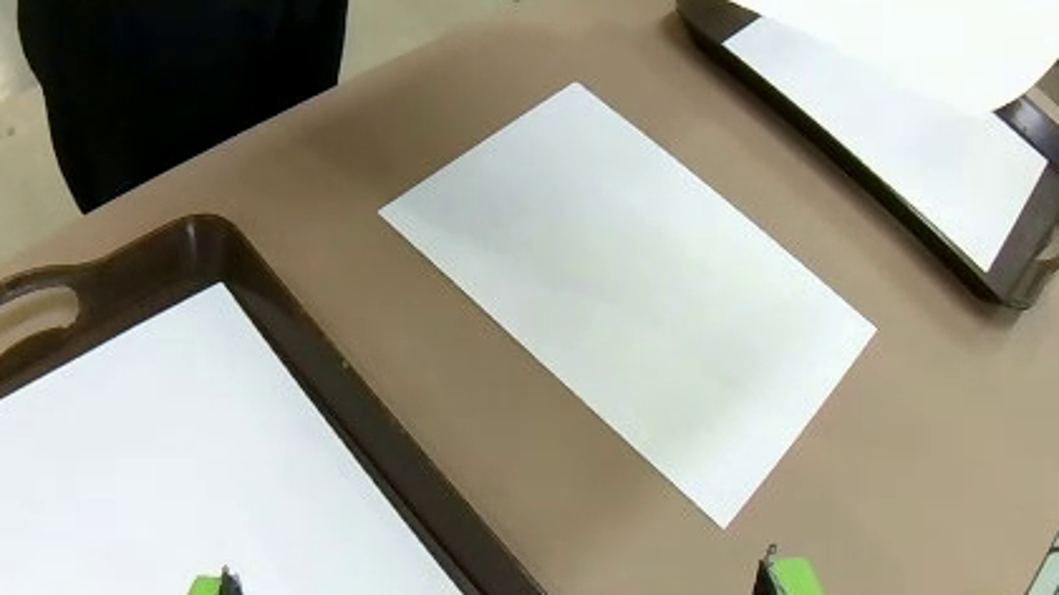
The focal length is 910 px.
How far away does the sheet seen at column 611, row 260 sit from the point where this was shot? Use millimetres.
603
